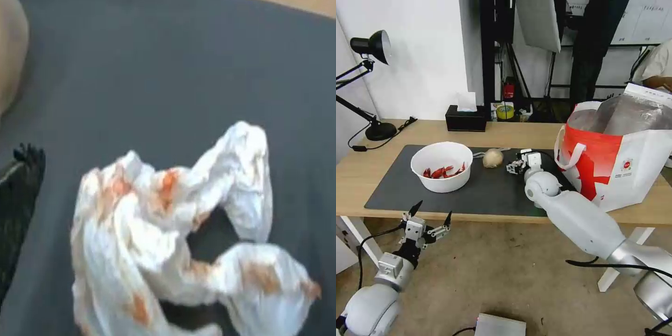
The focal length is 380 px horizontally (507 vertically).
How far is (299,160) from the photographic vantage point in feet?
0.533

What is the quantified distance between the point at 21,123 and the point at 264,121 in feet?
0.342

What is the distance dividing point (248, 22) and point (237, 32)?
0.010 m

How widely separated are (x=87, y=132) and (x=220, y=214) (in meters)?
0.060

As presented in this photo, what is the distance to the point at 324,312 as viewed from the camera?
0.425 ft

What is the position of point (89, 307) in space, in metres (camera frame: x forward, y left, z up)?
(0.111, 0.023, -0.030)

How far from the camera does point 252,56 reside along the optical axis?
7.64 inches

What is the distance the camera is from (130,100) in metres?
0.170

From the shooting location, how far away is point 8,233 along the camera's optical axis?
10.3 cm

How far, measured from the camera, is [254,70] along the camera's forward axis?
0.189 metres

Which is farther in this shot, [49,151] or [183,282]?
[49,151]

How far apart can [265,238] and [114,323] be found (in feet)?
0.188

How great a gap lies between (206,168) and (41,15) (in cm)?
11.8

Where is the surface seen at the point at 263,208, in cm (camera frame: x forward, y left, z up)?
(12.9, -3.2, -1.0)

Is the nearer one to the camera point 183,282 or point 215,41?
point 183,282

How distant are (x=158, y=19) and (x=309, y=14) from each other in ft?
0.293

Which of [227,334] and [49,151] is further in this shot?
[49,151]

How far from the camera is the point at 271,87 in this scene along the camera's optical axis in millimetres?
184

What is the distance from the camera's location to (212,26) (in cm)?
20.4

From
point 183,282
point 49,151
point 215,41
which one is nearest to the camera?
point 183,282

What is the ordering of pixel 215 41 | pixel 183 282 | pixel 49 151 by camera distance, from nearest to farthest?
pixel 183 282 < pixel 49 151 < pixel 215 41

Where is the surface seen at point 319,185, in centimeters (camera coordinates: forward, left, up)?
(15.7, -6.2, -0.5)

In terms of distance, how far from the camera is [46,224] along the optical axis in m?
0.136
